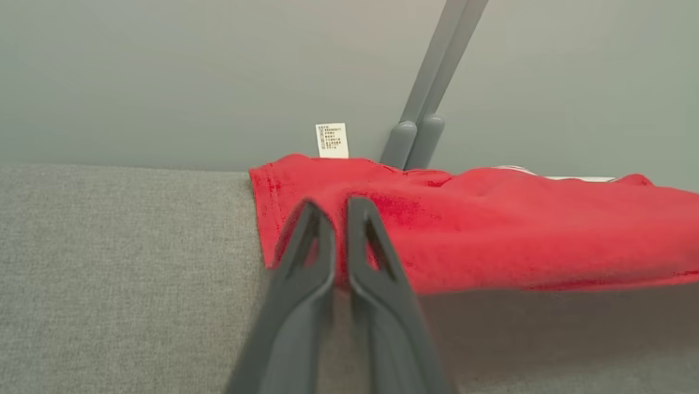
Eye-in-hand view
**What's the depth of the spot at [185, 262] in this frame? In cm, please.**
Maybe 24.6cm.

**What's the depth of the spot at [236, 102] in this frame? In cm, please.**
Maybe 55.7cm.

**What's the depth of the spot at [663, 380] in this frame? In cm, please.**
Maybe 27.3cm.

**What's the depth of the spot at [197, 179] in this frame? In cm, please.**
Maybe 30.6cm.

